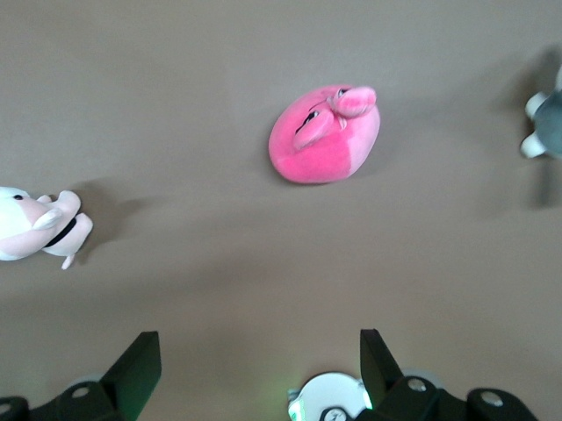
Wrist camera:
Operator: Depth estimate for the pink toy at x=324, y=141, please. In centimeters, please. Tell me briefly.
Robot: The pink toy at x=324, y=141 sits 49.7 centimeters from the camera.
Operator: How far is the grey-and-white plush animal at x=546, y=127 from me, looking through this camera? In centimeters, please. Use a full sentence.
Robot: From where the picture was taken, the grey-and-white plush animal at x=546, y=127 is about 57.7 centimeters away.
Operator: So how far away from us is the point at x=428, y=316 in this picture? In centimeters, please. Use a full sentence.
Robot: Measured from the camera, the point at x=428, y=316 is 70.3 centimeters away.
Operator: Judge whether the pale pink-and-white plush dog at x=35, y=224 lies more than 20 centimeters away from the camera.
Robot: Yes.
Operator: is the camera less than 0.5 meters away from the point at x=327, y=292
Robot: No.
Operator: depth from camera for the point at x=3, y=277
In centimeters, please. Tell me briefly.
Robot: The depth of the point at x=3, y=277 is 68.1 centimeters.
